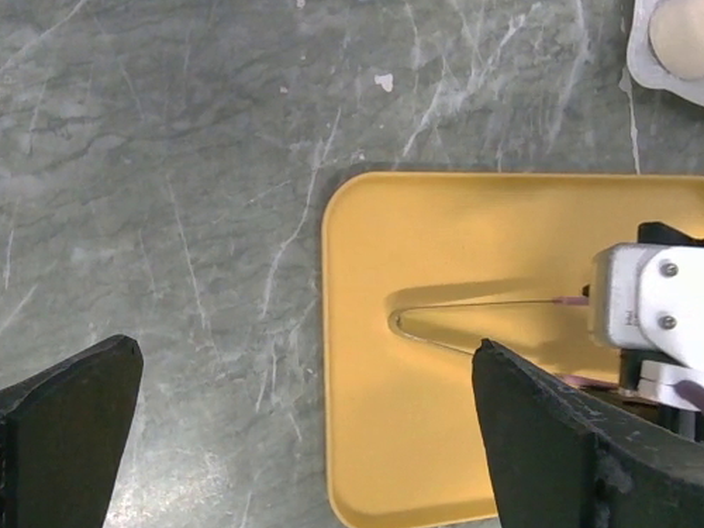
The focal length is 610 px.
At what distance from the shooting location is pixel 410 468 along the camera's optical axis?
38.8cm

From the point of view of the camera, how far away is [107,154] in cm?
32.8

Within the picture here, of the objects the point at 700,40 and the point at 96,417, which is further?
the point at 700,40

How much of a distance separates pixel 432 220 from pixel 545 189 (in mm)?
84

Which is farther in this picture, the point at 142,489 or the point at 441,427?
the point at 441,427

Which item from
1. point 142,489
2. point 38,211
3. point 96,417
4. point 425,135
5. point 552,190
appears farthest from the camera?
point 552,190

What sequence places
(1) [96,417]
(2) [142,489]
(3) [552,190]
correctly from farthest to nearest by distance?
1. (3) [552,190]
2. (2) [142,489]
3. (1) [96,417]

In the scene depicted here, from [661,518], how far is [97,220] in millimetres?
318

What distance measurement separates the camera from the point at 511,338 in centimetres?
40.6

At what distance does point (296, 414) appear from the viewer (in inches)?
14.40

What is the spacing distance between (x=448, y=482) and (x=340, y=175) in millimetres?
210

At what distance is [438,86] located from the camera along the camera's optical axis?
1.267 ft

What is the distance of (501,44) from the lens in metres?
0.40

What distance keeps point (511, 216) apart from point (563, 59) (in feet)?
0.37

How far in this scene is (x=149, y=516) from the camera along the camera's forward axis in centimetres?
34.2

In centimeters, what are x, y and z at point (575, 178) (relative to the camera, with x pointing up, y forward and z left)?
(5.7, 41.5, -14.9)

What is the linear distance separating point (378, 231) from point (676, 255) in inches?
6.97

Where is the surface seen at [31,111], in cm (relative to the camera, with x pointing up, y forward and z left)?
(8.1, 31.6, 17.0)

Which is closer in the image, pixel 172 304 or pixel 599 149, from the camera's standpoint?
pixel 172 304

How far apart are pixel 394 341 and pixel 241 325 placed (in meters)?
0.10

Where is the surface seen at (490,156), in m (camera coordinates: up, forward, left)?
(0.069, 0.399, -0.089)

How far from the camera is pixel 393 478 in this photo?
15.14 inches

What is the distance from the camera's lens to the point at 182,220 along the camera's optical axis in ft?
1.12
